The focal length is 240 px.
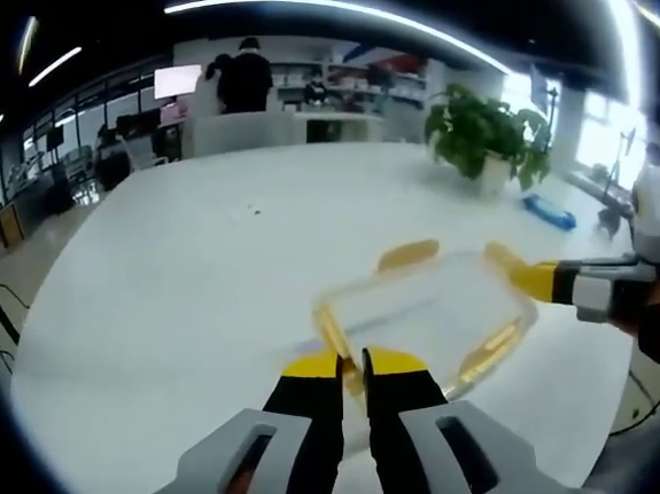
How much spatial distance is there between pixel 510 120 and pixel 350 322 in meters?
0.604

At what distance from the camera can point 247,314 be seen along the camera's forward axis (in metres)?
0.241

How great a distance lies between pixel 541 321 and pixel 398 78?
4151 mm

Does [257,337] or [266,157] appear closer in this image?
[257,337]

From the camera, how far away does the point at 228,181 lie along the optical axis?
1.934ft

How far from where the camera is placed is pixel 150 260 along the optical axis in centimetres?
30.6

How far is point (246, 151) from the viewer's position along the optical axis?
0.890m

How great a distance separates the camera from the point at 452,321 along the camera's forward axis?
0.756 ft

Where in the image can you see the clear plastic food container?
(429, 322)

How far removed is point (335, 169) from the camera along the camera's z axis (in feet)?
2.219

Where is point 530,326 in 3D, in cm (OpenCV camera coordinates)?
(24.0, 10.0, 20.9)

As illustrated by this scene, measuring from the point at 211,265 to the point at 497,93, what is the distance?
482.2 cm

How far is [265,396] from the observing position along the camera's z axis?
168 mm

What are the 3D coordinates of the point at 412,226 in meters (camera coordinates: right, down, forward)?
(0.143, -0.035, 0.404)

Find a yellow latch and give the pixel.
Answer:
(332, 330)

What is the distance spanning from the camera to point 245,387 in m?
0.172

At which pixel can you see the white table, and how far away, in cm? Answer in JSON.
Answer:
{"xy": [181, 293], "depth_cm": 25.7}

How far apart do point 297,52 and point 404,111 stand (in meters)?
1.940

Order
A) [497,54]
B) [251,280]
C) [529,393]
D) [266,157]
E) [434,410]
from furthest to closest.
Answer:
[497,54] > [266,157] > [251,280] > [529,393] > [434,410]

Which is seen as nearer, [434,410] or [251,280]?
[434,410]
